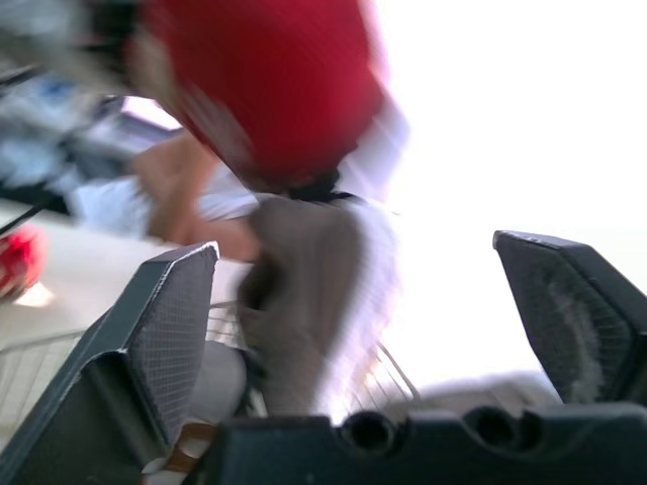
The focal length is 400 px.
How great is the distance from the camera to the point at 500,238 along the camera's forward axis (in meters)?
0.101

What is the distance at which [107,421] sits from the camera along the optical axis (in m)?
0.061

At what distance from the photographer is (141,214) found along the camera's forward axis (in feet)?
3.011

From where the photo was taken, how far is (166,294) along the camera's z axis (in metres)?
0.074

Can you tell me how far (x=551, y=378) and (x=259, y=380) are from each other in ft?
0.677

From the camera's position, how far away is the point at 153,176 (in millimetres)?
922

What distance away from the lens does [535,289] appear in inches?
3.31

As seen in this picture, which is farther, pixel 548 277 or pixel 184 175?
pixel 184 175

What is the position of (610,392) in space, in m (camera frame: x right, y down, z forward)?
(0.046, 0.024, 0.062)

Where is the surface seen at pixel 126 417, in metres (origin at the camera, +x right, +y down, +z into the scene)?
(-0.032, 0.028, 0.064)

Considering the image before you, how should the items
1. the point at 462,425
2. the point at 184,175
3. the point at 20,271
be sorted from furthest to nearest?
the point at 184,175 > the point at 20,271 > the point at 462,425

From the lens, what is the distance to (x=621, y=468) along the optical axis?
4.4cm

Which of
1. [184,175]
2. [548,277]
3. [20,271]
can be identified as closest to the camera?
[548,277]

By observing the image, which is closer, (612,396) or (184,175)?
(612,396)

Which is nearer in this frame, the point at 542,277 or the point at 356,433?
the point at 356,433

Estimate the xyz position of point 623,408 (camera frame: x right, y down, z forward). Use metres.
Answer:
(0.039, 0.022, 0.051)

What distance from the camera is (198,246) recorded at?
0.331 feet

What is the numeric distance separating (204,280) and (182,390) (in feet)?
0.091

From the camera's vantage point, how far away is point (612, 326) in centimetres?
6.3

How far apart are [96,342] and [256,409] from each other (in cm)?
21.5

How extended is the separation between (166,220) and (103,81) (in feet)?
2.165

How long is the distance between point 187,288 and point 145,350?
0.070 ft

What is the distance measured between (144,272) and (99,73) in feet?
0.662
